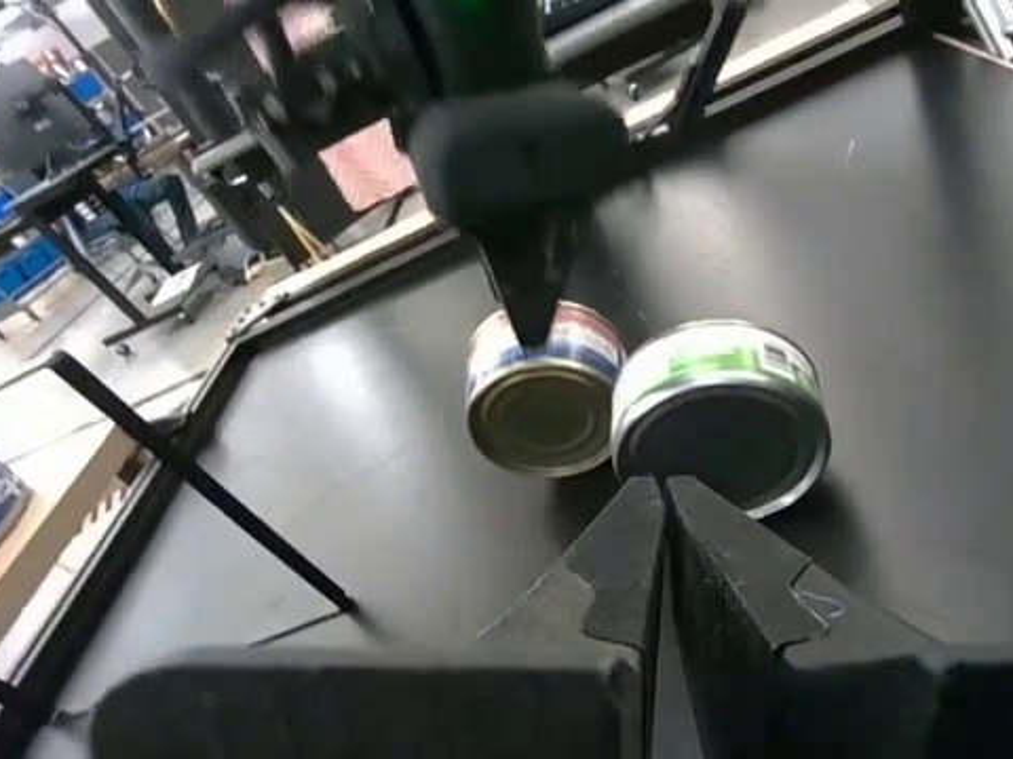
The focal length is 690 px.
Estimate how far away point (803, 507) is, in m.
0.281
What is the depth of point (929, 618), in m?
0.227
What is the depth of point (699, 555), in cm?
8.0
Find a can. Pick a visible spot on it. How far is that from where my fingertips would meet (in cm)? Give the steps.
Where the fingertips would meet: at (664, 505), depth ≈ 11.0 cm
Can: at (718, 410), depth ≈ 24.1 cm
Ahead = object depth − fingertip depth = 24.1 − 11.0 = 13.1 cm
Right of the fingertips ≈ 3.1 cm
Down from the fingertips ≈ -1.1 cm
Total distance = √(ahead² + right² + down²) = √(13.1² + 3.1² + (-1.1)²) = 13.5 cm
